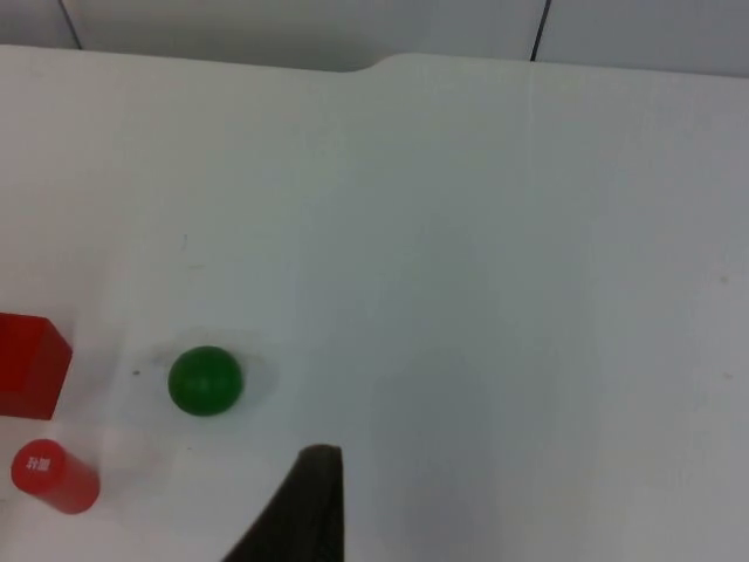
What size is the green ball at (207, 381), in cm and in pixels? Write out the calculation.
Physical span ≈ 4.4 cm
Opposite edges: (169, 381), (242, 381)
Span in the image = 242 − 169 = 73 px
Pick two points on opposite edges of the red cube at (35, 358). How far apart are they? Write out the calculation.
Physical span ≈ 6.4 cm
Opposite edges: (35, 317), (35, 418)
Span in the image = 418 − 317 = 101 px
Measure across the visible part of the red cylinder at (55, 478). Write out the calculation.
Physical span ≈ 2.7 cm
Opposite edges: (43, 500), (69, 453)
Span in the image = √((69 − 43)² + (500 − 453)²) = 54 px
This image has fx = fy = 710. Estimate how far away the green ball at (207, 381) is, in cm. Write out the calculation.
Distance = focal length × physical span ÷ span in the image = 710 × 4.4 ÷ 73 = 42.8 cm
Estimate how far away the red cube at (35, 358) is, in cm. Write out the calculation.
Distance = focal length × physical span ÷ span in the image = 710 × 6.4 ÷ 101 = 45.0 cm
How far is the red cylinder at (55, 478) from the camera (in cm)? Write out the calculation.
Distance = focal length × physical span ÷ span in the image = 710 × 2.7 ÷ 54 = 35.5 cm
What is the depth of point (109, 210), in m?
0.532
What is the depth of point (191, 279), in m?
0.505
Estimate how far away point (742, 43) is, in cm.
58.7
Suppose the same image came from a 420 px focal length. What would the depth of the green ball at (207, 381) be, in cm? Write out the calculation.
Distance = focal length × physical span ÷ span in the image = 420 × 4.4 ÷ 73 = 25.3 cm
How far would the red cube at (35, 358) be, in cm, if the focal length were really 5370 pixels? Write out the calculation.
Distance = focal length × physical span ÷ span in the image = 5370 × 6.4 ÷ 101 = 340.3 cm
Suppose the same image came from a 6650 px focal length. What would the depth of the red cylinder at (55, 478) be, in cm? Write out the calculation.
Distance = focal length × physical span ÷ span in the image = 6650 × 2.7 ÷ 54 = 332.5 cm
